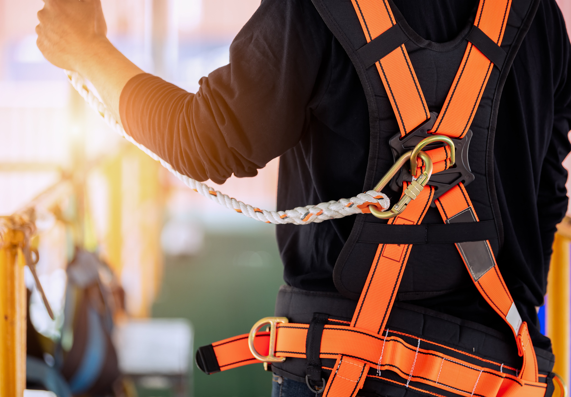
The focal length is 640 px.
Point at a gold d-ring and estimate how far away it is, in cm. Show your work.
Location: (272, 339)
Edges: (264, 361), (269, 317)
Apparent size = √((269 - 264)² + (361 - 317)²) = 44 px
Physical size ≈ 6.2 cm
Depth = focal length × physical size / apparent size = 640 × 6.2 / 44 = 90.2 cm
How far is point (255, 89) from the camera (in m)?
0.760
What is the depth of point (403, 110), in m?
0.770
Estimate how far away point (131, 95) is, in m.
0.832
